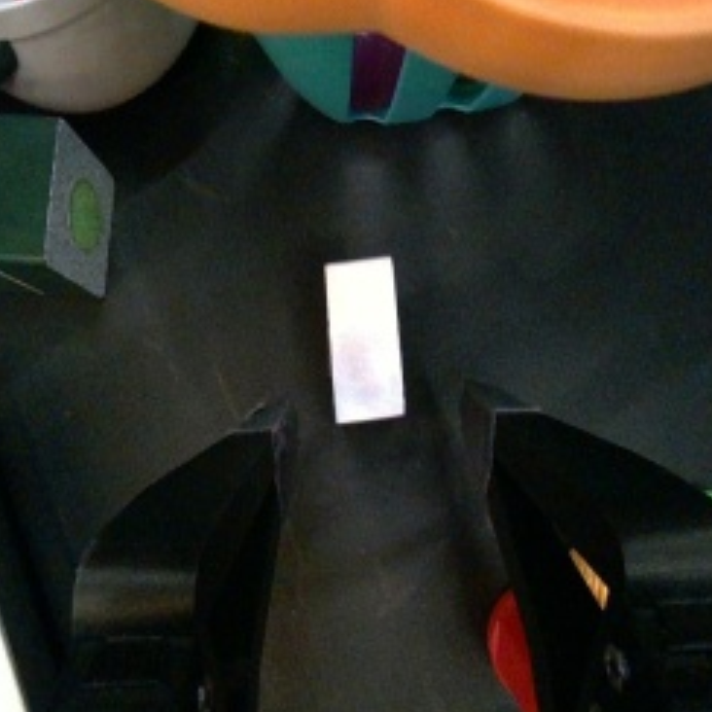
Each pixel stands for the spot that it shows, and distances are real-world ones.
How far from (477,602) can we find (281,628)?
0.213 feet

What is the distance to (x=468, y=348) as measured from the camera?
0.162 m

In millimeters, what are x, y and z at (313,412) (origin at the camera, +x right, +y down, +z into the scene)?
(-15, 15, 160)

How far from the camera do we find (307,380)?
16.1 cm

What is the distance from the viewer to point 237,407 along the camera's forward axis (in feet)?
0.523

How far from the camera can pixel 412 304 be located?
0.537ft

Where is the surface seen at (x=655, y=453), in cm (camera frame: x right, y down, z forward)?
(10.3, 2.5, 15.7)

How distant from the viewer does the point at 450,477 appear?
15.6 cm

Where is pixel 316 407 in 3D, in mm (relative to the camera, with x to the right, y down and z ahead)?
(-14, 13, 160)

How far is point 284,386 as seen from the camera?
0.161 metres

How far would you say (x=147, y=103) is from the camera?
0.575ft

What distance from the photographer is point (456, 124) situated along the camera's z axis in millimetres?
172

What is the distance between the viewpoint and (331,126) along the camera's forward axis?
172mm
